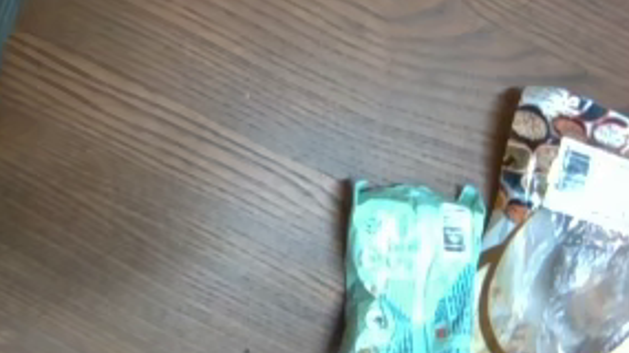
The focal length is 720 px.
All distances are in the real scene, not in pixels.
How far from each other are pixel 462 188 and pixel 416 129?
0.044m

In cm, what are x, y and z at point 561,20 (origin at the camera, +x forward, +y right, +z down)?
(45.0, 14.2, -9.2)

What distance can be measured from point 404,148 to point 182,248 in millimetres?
141

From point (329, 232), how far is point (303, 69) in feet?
0.311

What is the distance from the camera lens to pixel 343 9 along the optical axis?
0.421 metres

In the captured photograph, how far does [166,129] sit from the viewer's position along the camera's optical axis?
39.9 cm

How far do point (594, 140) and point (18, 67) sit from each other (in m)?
0.320

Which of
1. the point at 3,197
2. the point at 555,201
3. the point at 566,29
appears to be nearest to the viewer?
the point at 3,197

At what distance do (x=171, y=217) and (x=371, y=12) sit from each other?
16.6 cm

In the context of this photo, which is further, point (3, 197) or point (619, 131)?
point (619, 131)

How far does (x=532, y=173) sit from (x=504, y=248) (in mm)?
44

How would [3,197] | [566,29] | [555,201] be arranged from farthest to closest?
1. [566,29]
2. [555,201]
3. [3,197]

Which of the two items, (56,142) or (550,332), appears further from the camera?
(550,332)

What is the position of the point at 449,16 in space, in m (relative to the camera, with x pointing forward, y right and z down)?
(0.435, 0.076, -0.093)

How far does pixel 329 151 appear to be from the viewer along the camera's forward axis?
0.420 meters

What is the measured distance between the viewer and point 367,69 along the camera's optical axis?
1.393ft

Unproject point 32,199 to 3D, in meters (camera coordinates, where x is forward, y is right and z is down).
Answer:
(0.383, -0.158, 0.013)

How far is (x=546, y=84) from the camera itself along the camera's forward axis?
17.66 inches

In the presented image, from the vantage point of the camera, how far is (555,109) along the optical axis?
423 millimetres

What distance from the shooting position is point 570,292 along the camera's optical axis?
1.407ft

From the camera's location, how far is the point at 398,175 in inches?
16.91

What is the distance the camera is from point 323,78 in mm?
419

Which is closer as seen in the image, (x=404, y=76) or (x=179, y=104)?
(x=179, y=104)
